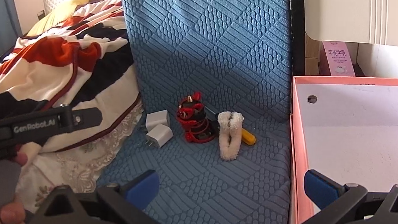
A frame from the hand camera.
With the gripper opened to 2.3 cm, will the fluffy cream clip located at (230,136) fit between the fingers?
No.
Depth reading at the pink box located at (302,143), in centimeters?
26.9 cm.
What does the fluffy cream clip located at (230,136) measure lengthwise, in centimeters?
8.8 cm.
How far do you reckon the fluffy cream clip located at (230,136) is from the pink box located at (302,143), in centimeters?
18.3 cm.
